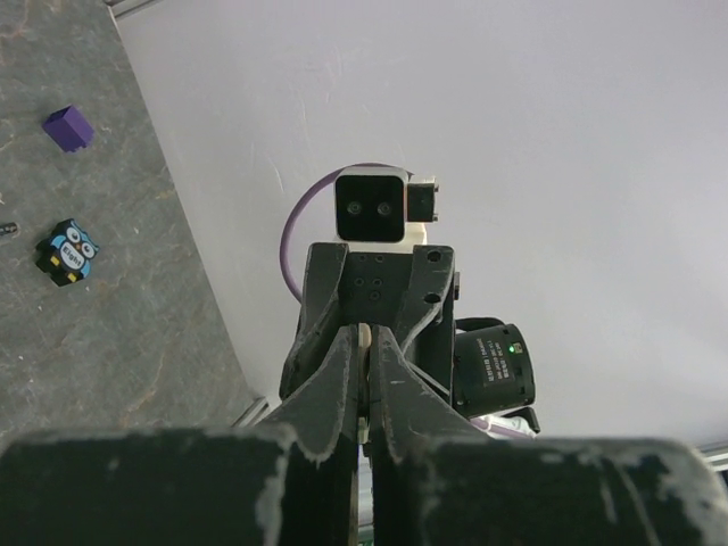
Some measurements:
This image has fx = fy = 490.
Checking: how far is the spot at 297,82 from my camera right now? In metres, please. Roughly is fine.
0.82 metres
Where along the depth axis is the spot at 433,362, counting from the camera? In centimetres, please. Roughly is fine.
24 centimetres
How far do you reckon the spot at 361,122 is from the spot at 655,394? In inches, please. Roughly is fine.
26 inches
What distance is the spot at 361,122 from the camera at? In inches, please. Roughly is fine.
32 inches
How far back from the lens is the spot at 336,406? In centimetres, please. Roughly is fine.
9 centimetres
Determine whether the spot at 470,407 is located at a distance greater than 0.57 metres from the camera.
no
